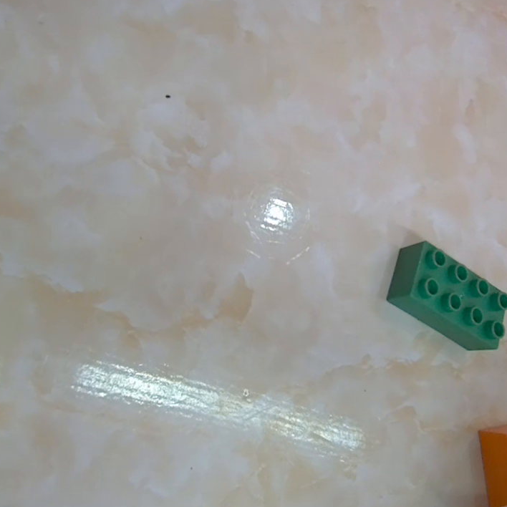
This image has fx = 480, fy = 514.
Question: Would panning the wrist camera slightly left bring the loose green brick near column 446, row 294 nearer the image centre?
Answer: No

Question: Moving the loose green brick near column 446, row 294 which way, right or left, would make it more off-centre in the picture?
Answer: Right

